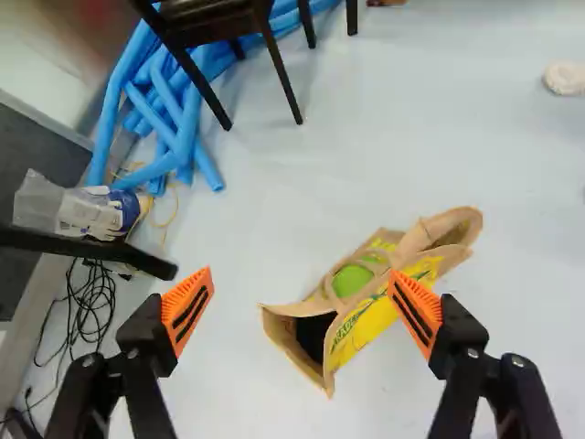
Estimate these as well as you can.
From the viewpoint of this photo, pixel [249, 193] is 904 millimetres away.
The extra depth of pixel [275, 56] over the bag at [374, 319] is 162 millimetres.
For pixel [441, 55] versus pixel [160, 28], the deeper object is pixel [441, 55].
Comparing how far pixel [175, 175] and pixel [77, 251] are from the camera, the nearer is pixel [77, 251].
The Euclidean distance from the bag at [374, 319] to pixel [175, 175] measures 1038 millimetres.
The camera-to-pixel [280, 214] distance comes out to 845 millimetres.
